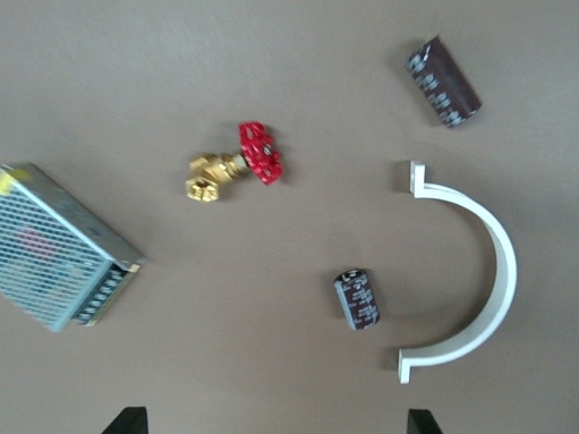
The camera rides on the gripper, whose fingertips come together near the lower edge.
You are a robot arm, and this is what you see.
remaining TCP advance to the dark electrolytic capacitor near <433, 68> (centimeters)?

17.1

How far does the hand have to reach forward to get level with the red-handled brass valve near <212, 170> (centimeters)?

19.5

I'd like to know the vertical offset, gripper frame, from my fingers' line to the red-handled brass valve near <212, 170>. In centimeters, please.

12.2 up

